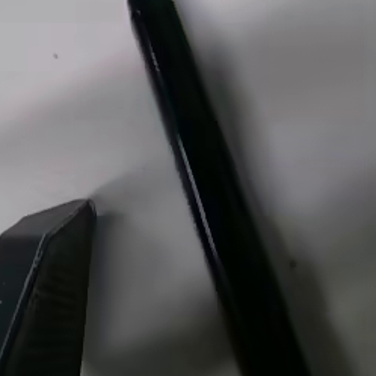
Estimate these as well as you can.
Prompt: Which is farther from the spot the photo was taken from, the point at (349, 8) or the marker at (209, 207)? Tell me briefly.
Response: Probably the point at (349, 8).

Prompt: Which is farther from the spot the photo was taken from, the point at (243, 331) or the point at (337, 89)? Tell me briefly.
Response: Probably the point at (337, 89).

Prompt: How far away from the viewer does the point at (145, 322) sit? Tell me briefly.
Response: 10.7 centimetres from the camera.

